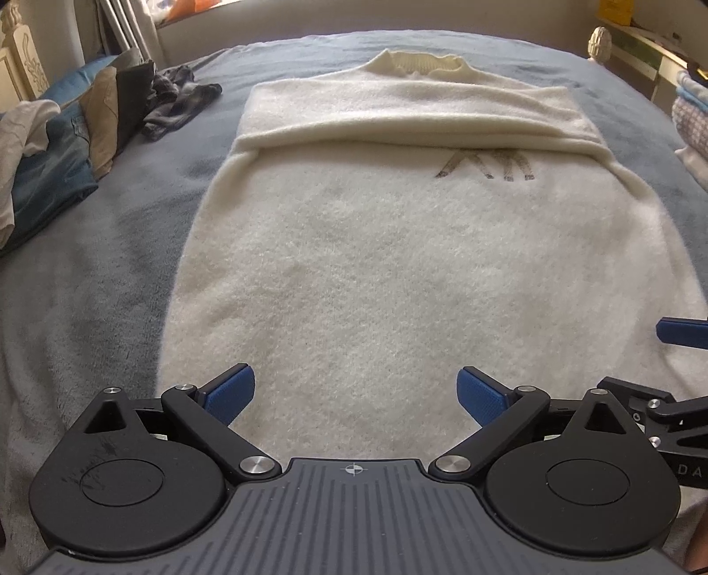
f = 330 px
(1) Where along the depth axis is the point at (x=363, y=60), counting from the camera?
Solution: 19.5 inches
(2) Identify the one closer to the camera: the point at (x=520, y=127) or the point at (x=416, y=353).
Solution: The point at (x=416, y=353)
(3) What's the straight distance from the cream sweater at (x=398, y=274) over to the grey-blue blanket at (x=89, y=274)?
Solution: 11.1 inches
